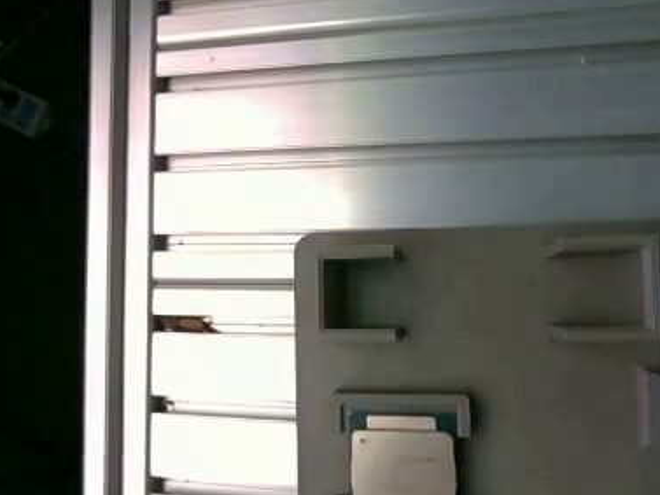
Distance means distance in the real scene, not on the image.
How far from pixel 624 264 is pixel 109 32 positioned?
0.240m

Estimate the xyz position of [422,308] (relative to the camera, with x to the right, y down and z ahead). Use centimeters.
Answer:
(3.8, 2.6, 29.7)

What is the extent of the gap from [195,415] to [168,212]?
93mm

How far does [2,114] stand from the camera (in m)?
1.140

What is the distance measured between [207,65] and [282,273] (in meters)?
0.101

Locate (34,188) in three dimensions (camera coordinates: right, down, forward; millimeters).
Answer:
(-502, -102, 1131)

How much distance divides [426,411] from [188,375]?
10.6cm

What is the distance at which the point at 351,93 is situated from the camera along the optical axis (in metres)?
0.309

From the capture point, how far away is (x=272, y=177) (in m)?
0.311

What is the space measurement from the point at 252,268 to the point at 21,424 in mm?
963

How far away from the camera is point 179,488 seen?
0.308 m

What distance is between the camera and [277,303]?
30.6 cm

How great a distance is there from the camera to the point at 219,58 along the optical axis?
0.316 m

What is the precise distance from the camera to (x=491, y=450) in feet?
0.951

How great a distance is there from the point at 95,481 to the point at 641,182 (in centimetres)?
26.3

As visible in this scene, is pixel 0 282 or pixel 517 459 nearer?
pixel 517 459

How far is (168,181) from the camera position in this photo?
314mm

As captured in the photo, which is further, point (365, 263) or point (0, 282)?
point (0, 282)

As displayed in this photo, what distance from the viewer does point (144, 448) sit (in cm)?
30.2

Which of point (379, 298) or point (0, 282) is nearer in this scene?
point (379, 298)

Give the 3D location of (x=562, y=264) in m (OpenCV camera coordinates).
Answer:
(0.092, 0.007, 0.291)
